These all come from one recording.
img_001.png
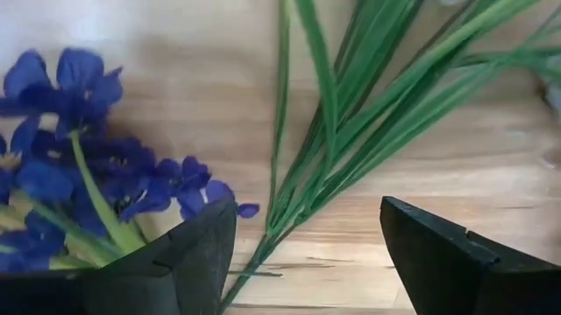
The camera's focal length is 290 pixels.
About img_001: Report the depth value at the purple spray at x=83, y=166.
10.4 cm
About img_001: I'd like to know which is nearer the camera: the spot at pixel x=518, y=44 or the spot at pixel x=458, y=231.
the spot at pixel x=458, y=231
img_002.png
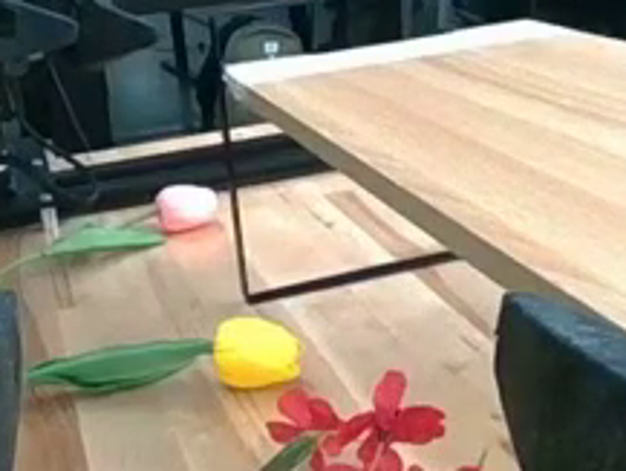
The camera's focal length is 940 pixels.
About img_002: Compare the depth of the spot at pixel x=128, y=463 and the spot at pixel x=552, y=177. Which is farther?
the spot at pixel x=128, y=463
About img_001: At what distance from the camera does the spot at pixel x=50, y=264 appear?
11.5 cm
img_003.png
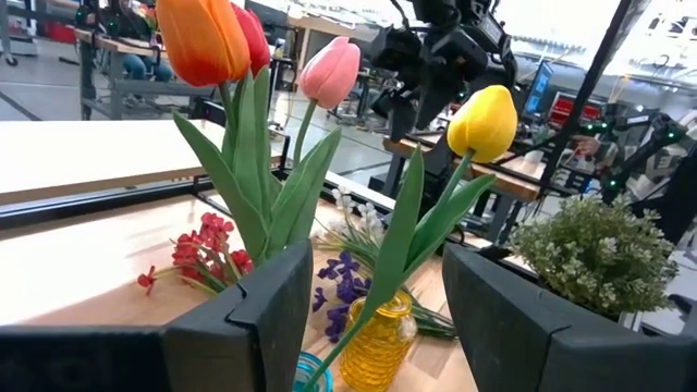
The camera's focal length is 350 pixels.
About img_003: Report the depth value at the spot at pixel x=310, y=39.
442.7 cm
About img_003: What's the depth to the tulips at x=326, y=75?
21.2 cm
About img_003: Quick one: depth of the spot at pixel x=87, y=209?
54.1 cm
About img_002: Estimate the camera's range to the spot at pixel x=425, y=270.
61.3 cm
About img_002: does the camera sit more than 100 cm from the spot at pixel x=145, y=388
no
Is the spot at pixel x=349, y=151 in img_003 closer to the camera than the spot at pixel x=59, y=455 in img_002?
no
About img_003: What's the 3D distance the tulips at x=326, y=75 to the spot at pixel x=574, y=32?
412.6 cm
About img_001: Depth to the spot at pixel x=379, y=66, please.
11.1 cm
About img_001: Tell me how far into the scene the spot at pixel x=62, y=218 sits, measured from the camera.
10.8 cm
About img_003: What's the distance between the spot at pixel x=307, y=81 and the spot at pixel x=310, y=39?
465.8 cm
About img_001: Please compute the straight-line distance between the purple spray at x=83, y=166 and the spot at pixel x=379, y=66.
11.9 cm
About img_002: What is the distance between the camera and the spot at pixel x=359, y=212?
72.1 cm
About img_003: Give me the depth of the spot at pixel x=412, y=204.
18.5 cm
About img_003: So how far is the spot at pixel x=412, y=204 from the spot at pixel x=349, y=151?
450.5 cm
